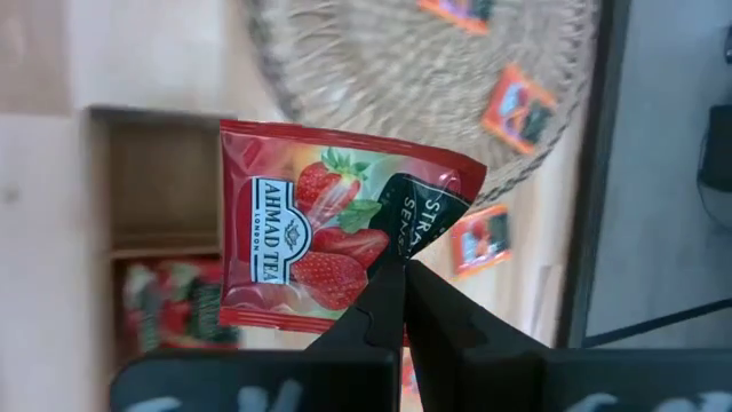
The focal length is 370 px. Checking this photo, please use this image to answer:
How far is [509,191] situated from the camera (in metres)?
0.40

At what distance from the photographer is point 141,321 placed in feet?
0.74

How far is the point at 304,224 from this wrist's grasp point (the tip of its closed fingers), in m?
0.03

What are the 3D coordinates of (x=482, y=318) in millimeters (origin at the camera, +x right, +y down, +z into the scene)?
(21, 20, 70)

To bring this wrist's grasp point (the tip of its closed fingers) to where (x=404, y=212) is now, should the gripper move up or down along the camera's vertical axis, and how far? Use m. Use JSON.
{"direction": "up", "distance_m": 0.018}

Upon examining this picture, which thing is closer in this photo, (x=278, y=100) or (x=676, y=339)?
(x=278, y=100)

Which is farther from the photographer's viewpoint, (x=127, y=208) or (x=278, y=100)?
(x=278, y=100)

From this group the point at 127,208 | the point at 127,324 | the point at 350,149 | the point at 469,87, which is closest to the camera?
the point at 350,149

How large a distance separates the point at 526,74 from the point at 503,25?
54mm

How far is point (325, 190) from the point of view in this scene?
0.11 meters

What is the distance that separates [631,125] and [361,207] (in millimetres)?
2289

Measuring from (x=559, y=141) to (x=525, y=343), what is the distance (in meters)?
0.42

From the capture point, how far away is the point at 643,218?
208.2 cm

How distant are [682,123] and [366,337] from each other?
2743 millimetres

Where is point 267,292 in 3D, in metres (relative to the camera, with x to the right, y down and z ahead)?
(-0.032, 0.026, 0.116)

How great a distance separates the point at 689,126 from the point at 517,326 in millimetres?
2441

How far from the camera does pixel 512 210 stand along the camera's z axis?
40.8 cm

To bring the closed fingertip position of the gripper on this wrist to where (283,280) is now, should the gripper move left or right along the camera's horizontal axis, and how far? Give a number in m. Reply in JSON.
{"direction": "left", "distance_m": 0.038}

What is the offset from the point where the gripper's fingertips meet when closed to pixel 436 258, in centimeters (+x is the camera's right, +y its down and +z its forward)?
(5.5, 3.0, 26.4)

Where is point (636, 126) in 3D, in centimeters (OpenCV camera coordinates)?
(138.6, -43.2, 192.5)

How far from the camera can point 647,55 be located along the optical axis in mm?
1878

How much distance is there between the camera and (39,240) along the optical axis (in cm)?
23.2

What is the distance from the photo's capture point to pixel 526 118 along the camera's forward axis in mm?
380

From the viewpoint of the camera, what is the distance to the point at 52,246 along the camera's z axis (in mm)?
235

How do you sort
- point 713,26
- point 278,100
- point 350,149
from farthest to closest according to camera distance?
point 713,26, point 278,100, point 350,149

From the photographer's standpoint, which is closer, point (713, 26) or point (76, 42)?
point (76, 42)

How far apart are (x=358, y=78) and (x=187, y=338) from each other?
0.23 meters
